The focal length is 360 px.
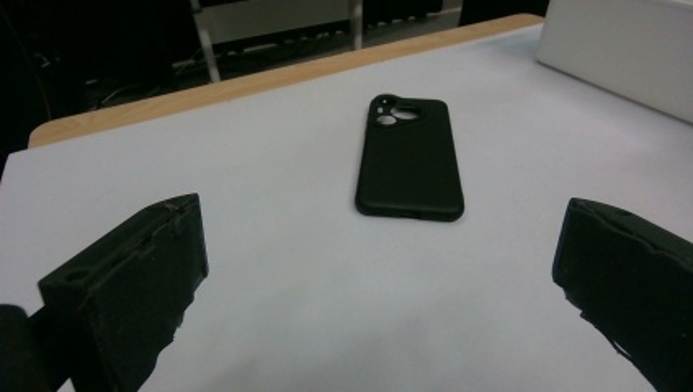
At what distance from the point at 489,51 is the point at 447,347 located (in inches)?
16.75

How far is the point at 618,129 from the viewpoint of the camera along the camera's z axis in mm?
334

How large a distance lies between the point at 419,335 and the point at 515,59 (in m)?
0.410

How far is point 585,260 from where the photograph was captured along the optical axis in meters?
0.079

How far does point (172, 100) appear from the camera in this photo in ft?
1.368

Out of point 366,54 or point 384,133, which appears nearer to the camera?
point 384,133

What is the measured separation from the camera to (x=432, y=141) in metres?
0.305

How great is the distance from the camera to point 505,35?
52.5cm

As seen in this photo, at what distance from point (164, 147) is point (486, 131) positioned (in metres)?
0.296

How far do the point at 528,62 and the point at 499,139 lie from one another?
0.638ft

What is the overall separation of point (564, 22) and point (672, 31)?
0.337 feet

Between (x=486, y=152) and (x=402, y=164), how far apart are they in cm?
8.2

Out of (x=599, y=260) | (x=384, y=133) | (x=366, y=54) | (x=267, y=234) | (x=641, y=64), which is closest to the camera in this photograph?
(x=599, y=260)

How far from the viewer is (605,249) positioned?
74 millimetres

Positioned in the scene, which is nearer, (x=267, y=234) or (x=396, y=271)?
(x=396, y=271)

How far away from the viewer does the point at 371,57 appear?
513 mm

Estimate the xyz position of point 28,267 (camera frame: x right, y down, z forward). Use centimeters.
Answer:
(-20.2, 4.5, 22.4)

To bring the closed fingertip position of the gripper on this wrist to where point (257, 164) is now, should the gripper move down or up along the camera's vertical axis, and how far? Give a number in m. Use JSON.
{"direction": "up", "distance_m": 0.035}

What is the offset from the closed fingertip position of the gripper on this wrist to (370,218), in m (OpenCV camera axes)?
(0.007, 0.008, 0.139)

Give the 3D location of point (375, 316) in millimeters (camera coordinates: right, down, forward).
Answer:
(16, 67, 198)

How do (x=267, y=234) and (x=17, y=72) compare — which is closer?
(x=267, y=234)

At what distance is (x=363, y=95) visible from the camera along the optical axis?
1.270ft

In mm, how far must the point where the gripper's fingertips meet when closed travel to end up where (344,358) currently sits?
101

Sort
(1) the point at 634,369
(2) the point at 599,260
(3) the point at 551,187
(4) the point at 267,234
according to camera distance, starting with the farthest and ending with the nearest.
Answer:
(3) the point at 551,187, (4) the point at 267,234, (1) the point at 634,369, (2) the point at 599,260

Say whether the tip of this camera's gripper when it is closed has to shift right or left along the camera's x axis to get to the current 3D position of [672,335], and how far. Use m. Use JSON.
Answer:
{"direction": "right", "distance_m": 0.049}

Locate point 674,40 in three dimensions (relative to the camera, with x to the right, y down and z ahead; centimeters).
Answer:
(29.8, -14.3, 32.1)

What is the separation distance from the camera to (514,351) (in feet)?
0.597
